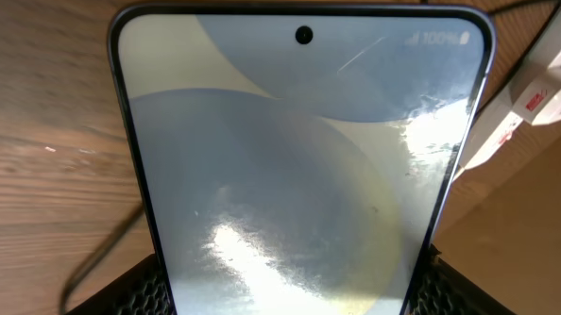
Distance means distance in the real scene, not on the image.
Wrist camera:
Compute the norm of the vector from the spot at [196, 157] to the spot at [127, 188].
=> 13.5 centimetres
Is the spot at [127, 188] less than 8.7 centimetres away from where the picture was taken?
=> no
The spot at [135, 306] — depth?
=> 7.0 centimetres
